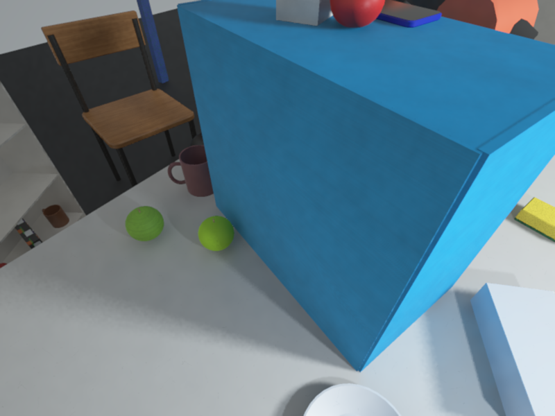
closer one (the spot at pixel (203, 216), the spot at pixel (97, 273)): The spot at pixel (97, 273)
depth reading for the mug at (193, 172): 74.8 cm
the spot at pixel (245, 391)-the spot at pixel (404, 316) closer to camera: The spot at pixel (404, 316)
the spot at pixel (528, 369) depth (from camera): 45.3 cm
sensor-to-spot at pixel (542, 392) distance: 43.2 cm
distance between the spot at pixel (476, 295) and the mug at (193, 172): 64.9 cm
